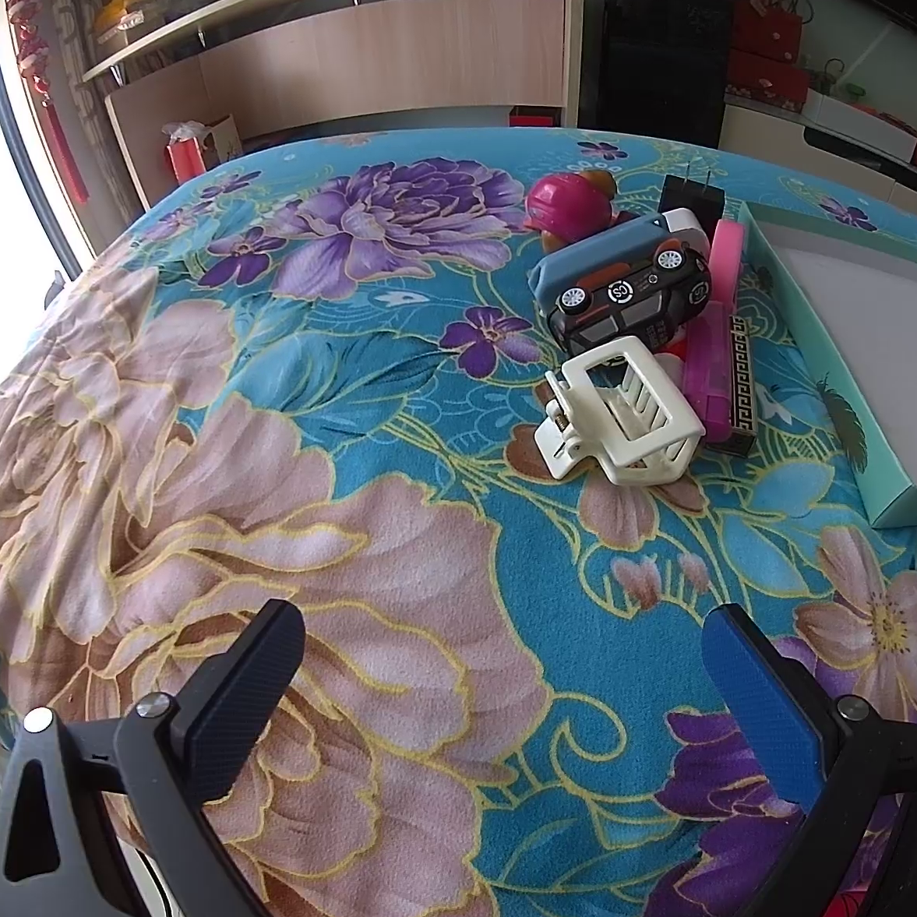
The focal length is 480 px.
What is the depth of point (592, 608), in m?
0.143
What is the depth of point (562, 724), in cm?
12.3
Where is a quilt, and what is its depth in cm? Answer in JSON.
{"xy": [305, 414], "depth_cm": 19.1}
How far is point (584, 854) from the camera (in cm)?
9.9
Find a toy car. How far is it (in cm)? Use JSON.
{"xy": [636, 297], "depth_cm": 17.6}
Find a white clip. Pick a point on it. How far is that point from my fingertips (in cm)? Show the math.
Where the fingertips would meet: pixel (498, 588), depth: about 13.1 cm
White clip: pixel (620, 421), depth: about 16.3 cm
Forward = object depth - fingertip depth = 16.3 - 13.1 = 3.2 cm
Right of the fingertips: about 4.2 cm
Down from the fingertips: about -4.9 cm
Total distance = sqrt(forward^2 + right^2 + down^2) = sqrt(3.2^2 + 4.2^2 + (-4.9)^2) = 7.2 cm
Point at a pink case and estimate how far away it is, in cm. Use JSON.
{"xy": [707, 367], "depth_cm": 17.7}
